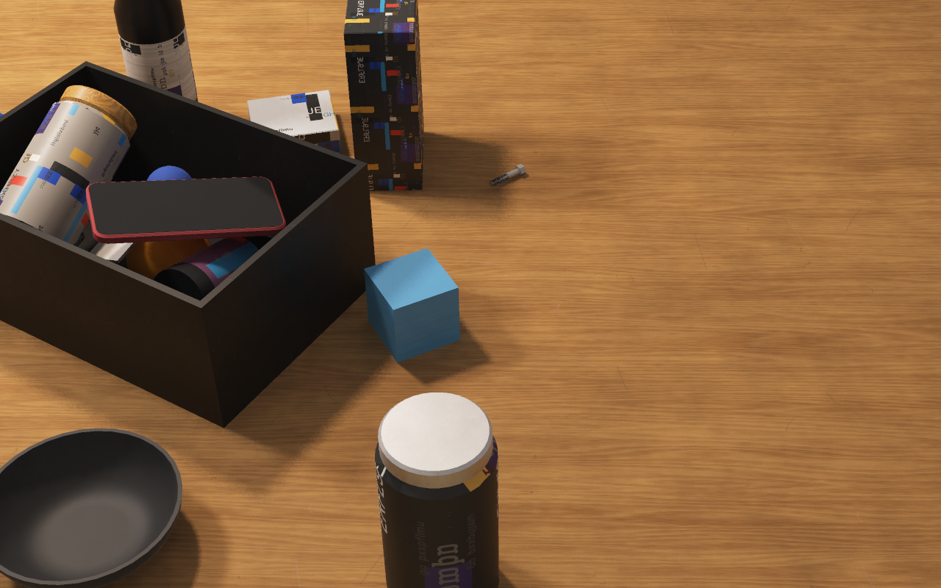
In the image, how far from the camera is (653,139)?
1346 millimetres

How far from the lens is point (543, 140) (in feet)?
4.423

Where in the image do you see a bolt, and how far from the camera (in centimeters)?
(509, 175), 129.5 centimeters

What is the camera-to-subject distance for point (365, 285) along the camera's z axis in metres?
1.132

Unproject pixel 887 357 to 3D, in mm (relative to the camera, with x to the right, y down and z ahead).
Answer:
(326, 50, 1115)

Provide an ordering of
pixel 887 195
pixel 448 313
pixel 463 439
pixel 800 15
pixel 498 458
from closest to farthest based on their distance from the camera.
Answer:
1. pixel 463 439
2. pixel 498 458
3. pixel 448 313
4. pixel 887 195
5. pixel 800 15

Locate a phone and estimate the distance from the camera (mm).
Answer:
[183,209], 1103 mm

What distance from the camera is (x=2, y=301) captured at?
1.147 metres

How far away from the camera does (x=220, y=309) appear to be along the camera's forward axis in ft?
3.322

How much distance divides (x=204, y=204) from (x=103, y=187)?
7.9 cm

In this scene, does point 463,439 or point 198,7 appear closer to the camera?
point 463,439

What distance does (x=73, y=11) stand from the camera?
1.550 m

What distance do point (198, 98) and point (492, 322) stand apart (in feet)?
1.456

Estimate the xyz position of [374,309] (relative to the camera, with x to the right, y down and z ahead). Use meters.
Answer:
(-0.076, 0.012, 1.131)

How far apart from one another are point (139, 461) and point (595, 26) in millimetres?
731

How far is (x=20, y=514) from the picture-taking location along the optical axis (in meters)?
0.994

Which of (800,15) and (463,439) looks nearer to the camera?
(463,439)

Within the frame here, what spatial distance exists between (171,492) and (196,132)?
0.348m

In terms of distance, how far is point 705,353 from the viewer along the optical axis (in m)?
1.122
